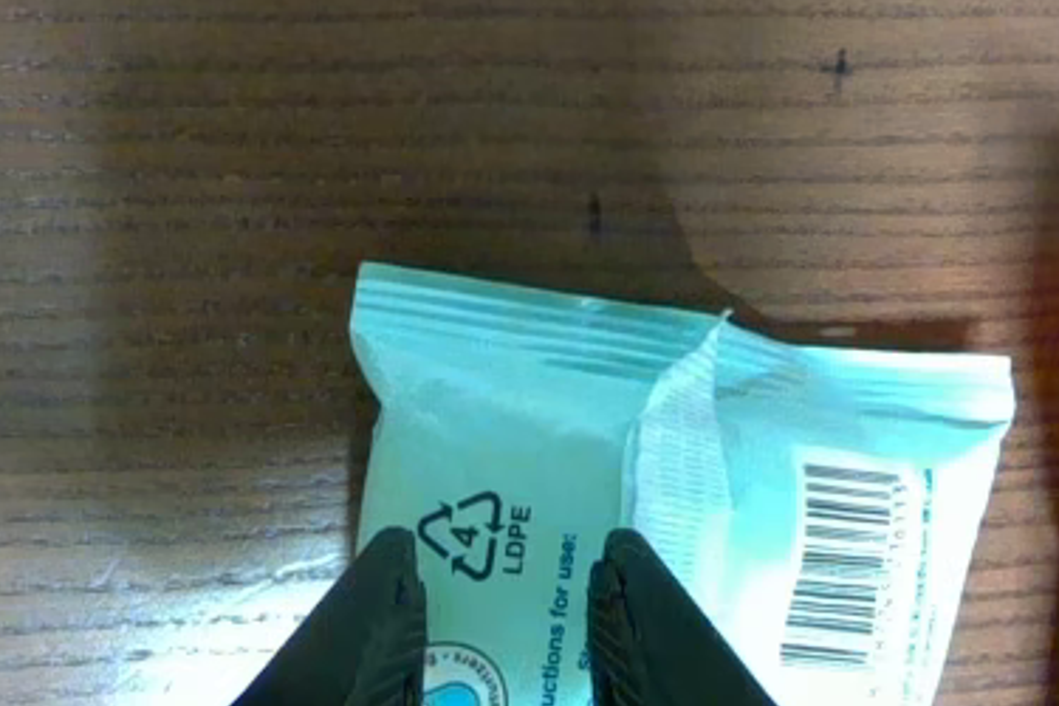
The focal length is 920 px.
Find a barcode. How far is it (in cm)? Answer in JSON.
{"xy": [851, 498], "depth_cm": 11.0}
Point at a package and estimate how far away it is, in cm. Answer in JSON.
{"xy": [588, 413], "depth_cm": 10.5}
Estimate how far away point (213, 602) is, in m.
0.12
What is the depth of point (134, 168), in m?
0.11
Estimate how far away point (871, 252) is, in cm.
12.4
